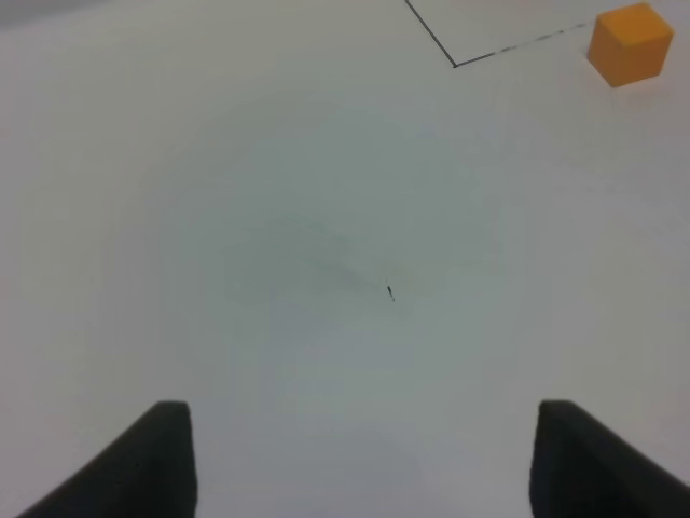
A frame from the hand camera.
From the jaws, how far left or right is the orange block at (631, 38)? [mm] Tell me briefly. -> About 197 mm to the right, I think.
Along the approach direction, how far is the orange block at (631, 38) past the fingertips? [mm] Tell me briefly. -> Approximately 388 mm.
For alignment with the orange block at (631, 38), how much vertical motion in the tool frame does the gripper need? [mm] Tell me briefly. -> Go 39 mm up.
